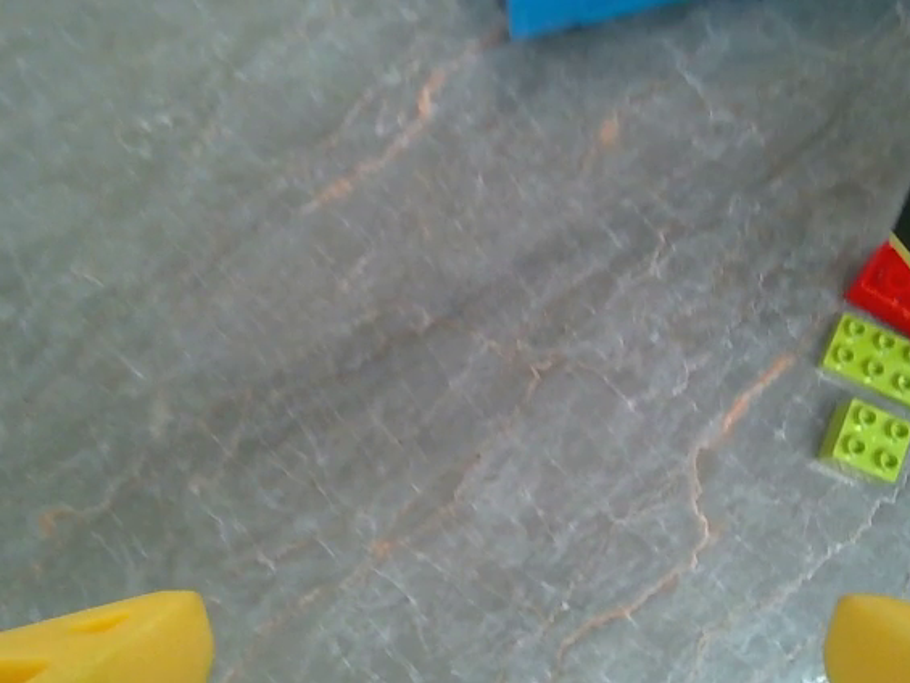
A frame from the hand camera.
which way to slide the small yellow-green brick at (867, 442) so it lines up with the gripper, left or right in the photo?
Left.

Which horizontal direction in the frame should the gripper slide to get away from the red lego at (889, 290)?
Left.

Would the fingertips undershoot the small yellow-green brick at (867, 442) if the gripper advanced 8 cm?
Yes.

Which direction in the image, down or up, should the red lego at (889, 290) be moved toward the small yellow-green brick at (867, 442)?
Down.

